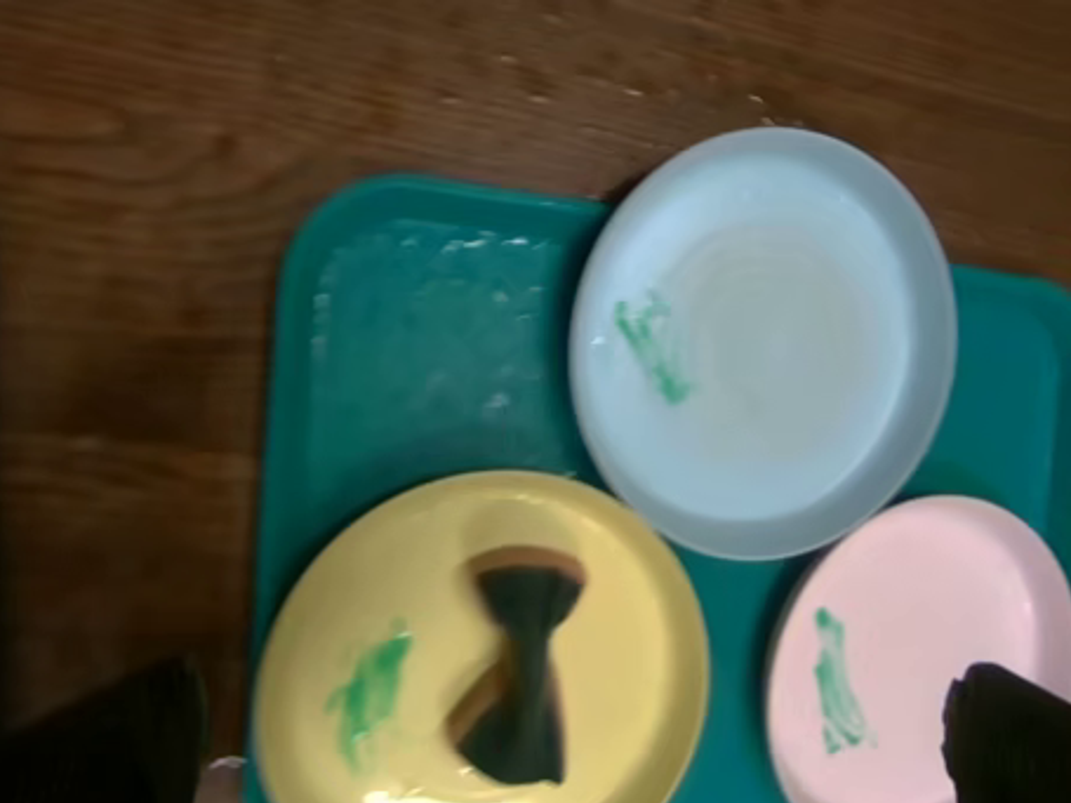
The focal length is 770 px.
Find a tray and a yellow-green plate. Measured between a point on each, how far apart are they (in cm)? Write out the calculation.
Tray: pixel (431, 267), depth ≈ 31.7 cm
Yellow-green plate: pixel (380, 651), depth ≈ 31.8 cm
Offset across the image ≈ 16.1 cm
Depth offset = 31.8 - 31.7 = 0.1 cm
Total distance = √(offset across the image² + depth offset²) = √(16.1² + 0.1²) = 16.1 cm
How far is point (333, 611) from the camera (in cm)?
31.0
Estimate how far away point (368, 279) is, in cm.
31.0
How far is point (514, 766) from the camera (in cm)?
30.6
